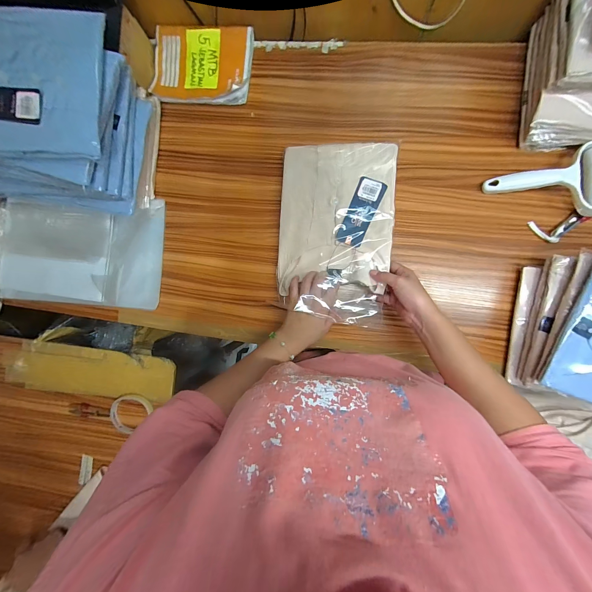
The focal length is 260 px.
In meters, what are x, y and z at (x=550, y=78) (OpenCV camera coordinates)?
(0.384, -0.329, 0.391)

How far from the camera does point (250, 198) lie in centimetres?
55.1

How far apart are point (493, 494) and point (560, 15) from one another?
2.085 feet

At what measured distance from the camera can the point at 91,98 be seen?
0.375m

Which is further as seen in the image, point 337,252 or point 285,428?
point 337,252

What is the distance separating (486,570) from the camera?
0.142 meters

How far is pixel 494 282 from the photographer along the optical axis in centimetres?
47.3

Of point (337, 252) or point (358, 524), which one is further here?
point (337, 252)

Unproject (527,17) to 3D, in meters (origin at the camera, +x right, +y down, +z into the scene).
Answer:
(0.393, -0.474, 0.441)

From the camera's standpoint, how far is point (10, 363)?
1.903 ft

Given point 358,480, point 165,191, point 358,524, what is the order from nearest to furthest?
1. point 358,524
2. point 358,480
3. point 165,191

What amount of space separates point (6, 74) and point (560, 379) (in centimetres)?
89.2

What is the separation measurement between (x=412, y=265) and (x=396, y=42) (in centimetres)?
42.5

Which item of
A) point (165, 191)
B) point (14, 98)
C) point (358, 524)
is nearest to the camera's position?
point (358, 524)

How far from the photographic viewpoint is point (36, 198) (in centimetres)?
48.9

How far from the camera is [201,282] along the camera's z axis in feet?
1.797

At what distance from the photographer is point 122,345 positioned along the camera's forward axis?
0.646 m

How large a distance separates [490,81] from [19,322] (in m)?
1.589

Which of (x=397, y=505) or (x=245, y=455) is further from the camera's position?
(x=245, y=455)

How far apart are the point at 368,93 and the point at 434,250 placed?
1.078ft

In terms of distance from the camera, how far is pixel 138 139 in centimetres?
47.7

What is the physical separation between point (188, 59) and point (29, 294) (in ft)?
2.006

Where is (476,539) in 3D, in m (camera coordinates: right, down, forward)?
(0.107, 0.145, 0.154)
